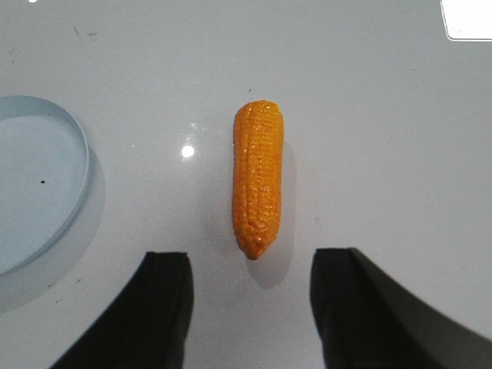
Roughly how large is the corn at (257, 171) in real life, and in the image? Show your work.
True size ≈ 13.2 cm
Endpoints: (256, 258), (259, 101)
Size in pixels = √((259 − 256)² + (258 − 101)²) = 157 px
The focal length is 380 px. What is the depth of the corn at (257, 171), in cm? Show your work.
Depth = focal length × true size ÷ size in pixels = 380 × 13.2 ÷ 157 = 31.9 cm
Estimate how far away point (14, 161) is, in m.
0.36
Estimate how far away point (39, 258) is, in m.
0.32
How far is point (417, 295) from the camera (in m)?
0.29
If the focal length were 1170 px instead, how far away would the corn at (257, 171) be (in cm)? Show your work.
Depth = focal length × true size ÷ size in pixels = 1170 × 13.2 ÷ 157 = 98.4 cm
